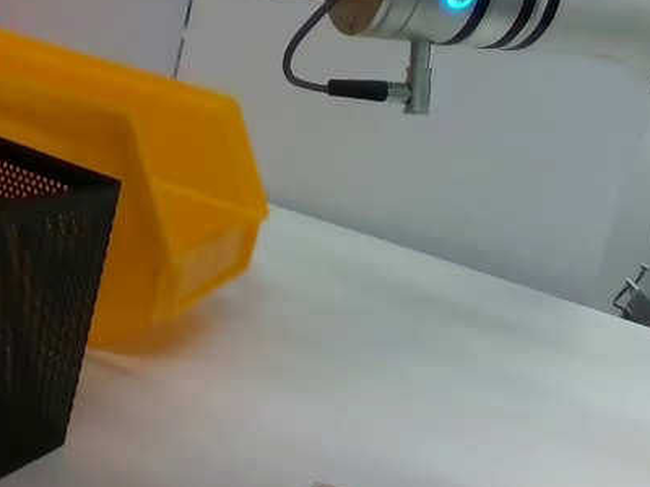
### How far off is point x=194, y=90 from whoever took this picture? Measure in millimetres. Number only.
579

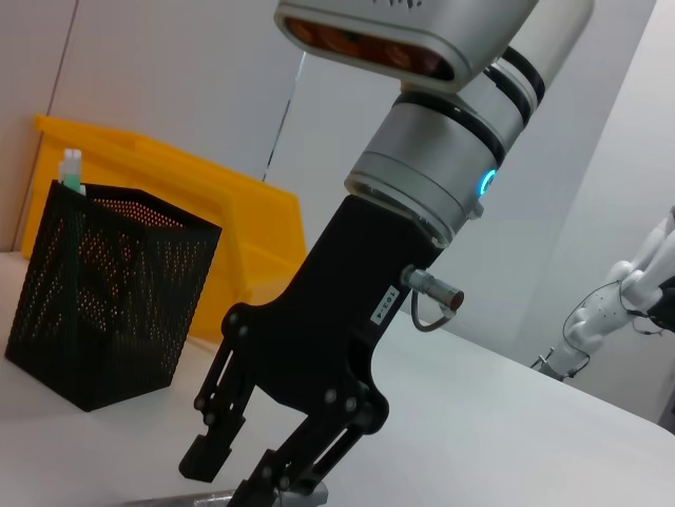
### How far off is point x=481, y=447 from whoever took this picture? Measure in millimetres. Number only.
500

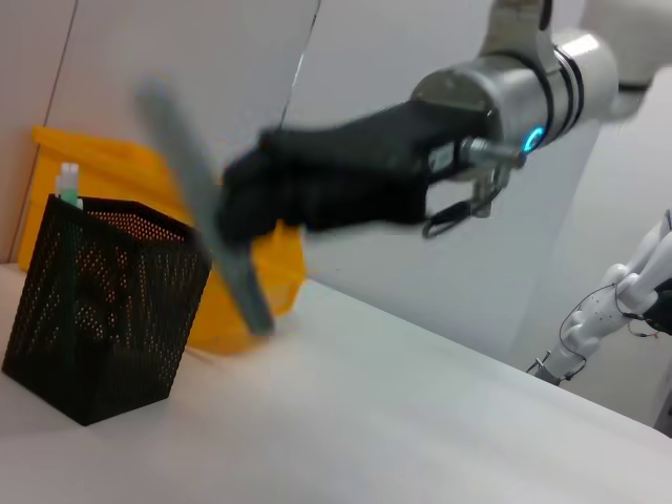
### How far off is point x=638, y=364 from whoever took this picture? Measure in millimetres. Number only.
2285

